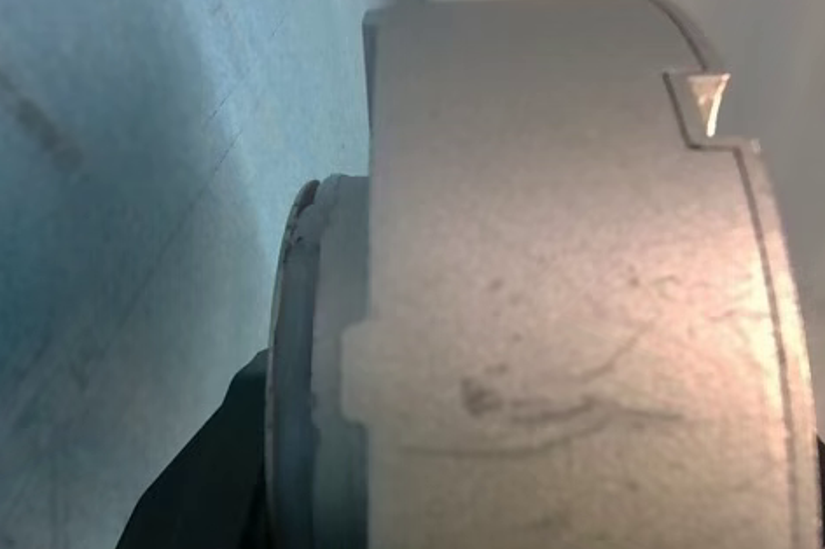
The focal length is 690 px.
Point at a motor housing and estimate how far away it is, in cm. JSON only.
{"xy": [563, 396], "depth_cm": 5.7}
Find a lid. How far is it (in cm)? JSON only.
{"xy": [303, 444], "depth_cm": 6.5}
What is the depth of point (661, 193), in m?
0.062
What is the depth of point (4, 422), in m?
0.089
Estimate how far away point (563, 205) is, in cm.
6.1
